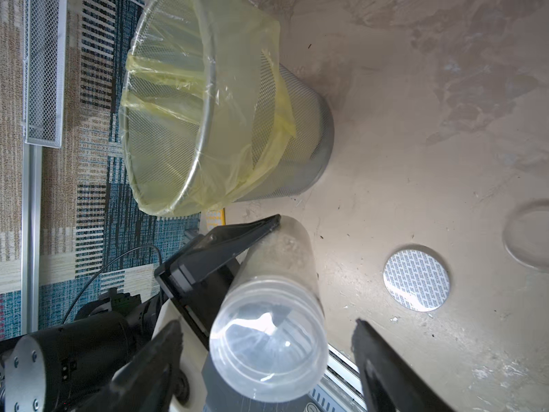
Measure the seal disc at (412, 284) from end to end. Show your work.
Actual size ≈ 8.5 cm
Edge pixels: (397, 302), (435, 258)
Size in pixels = sqrt((435 - 397)^2 + (302 - 258)^2) = 58 px
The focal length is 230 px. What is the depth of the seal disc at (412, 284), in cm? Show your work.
Depth = focal length * actual size / size in pixels = 230 * 8.5 / 58 = 33.7 cm
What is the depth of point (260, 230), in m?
0.181
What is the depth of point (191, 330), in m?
0.172
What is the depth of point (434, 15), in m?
0.322
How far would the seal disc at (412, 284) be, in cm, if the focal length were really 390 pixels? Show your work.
Depth = focal length * actual size / size in pixels = 390 * 8.5 / 58 = 57.2 cm
